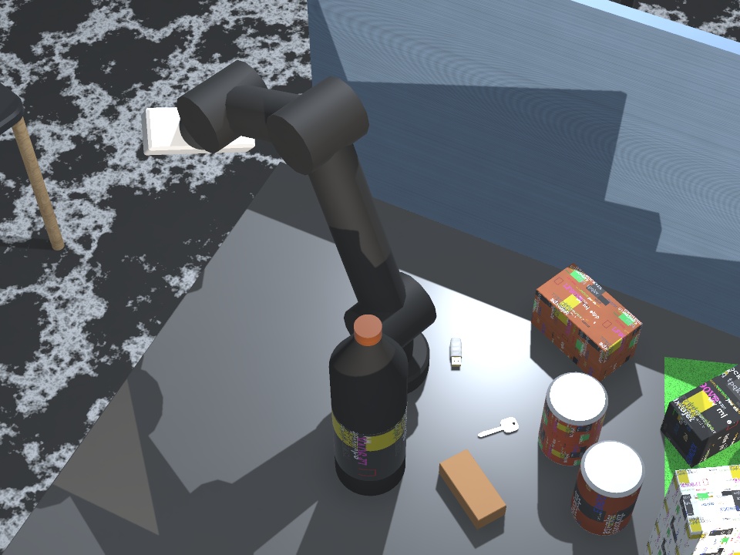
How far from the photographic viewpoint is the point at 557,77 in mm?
1729

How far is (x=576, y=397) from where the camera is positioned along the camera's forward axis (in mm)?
1577

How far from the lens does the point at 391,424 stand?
1.498 m

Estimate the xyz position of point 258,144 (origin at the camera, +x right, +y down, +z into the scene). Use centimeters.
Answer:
(-27.0, -32.2, 319.7)

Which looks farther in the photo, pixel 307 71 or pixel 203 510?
pixel 307 71

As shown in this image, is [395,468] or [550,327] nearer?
[395,468]

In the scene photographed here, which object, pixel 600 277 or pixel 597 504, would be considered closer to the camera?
pixel 597 504

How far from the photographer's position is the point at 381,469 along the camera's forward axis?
5.162 ft

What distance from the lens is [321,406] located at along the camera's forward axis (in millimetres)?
1700

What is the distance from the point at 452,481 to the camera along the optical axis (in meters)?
1.607

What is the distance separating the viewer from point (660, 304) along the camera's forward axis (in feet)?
6.526

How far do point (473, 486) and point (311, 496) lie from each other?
0.657 feet

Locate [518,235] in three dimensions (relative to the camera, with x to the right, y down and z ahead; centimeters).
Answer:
(22.7, -6.4, 202.2)

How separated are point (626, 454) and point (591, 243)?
495mm

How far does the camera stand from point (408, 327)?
5.295 ft

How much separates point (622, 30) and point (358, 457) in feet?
2.005

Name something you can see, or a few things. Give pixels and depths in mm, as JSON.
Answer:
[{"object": "block", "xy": [472, 489], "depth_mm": 1600}, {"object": "box", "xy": [585, 322], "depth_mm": 1678}]

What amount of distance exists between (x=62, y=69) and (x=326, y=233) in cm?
171.5
